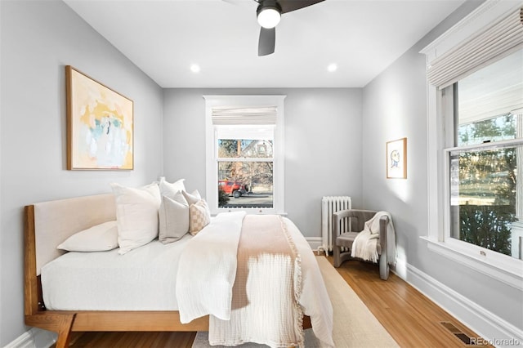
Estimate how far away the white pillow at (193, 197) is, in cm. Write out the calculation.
Opposite edges: (182, 190), (190, 205)
Physical size: about 17.4 cm
Size in pixels = sqrt((190 - 182)^2 + (205 - 190)^2) = 17 px
Focal length: about 250 px
Depth = focal length * physical size / size in pixels = 250 * 17.4 / 17 = 255.9 cm
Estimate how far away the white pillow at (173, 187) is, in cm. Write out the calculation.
Opposite edges: (158, 187), (185, 187)
Physical size: about 27.6 cm
Size in pixels = 185 - 158 = 27 px
Depth = focal length * physical size / size in pixels = 250 * 27.6 / 27 = 255.6 cm
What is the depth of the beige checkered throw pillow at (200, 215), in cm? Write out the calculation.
Opposite edges: (198, 200), (197, 233)
Physical size: about 31.4 cm
Size in pixels = sqrt((198 - 197)^2 + (233 - 200)^2) = 33 px
Depth = focal length * physical size / size in pixels = 250 * 31.4 / 33 = 237.9 cm
